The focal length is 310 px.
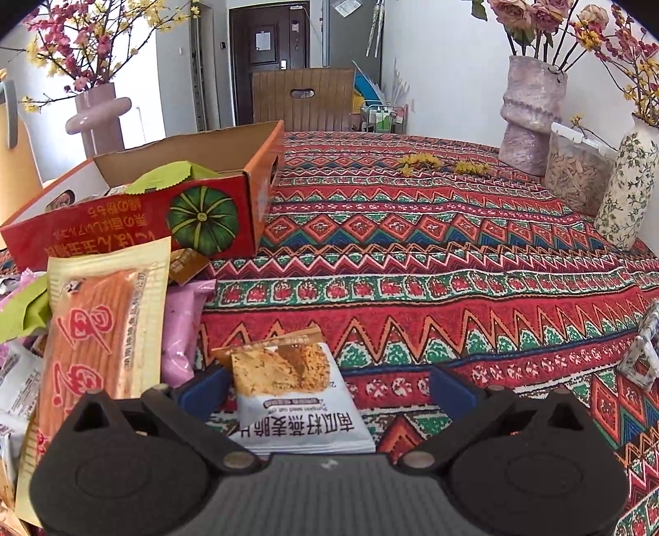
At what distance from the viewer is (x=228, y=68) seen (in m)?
3.312

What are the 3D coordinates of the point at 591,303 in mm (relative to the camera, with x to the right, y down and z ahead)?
(231, 5, 198)

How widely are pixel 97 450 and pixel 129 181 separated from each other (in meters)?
0.489

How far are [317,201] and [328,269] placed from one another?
12.5cm

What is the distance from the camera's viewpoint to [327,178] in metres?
0.371

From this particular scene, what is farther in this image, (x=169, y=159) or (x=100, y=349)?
(x=169, y=159)

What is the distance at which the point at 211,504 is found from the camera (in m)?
0.041

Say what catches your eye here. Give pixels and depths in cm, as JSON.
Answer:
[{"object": "long orange cake bar", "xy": [94, 337], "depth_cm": 12.6}, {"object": "white oat-crisp packet", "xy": [296, 400], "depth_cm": 11.2}, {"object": "pink packet", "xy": [183, 325], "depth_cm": 15.5}]

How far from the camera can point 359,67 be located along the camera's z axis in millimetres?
2322

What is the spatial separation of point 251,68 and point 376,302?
4943mm

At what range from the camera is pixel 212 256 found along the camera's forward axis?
9.19 inches

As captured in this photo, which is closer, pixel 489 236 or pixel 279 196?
pixel 489 236

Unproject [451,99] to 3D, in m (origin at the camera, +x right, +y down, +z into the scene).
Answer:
(0.534, -0.868, 1.066)

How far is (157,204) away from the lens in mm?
196

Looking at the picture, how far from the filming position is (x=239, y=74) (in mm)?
3540

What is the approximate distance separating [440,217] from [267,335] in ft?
0.708

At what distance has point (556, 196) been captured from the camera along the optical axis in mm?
387
